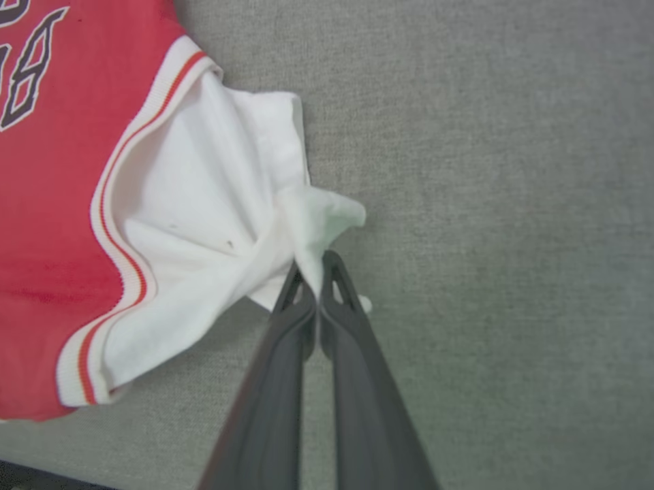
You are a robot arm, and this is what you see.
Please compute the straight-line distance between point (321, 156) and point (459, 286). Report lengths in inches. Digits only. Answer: 2.8
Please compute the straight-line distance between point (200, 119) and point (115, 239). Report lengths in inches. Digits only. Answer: 2.4
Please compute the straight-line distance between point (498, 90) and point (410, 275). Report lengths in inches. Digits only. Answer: 3.0
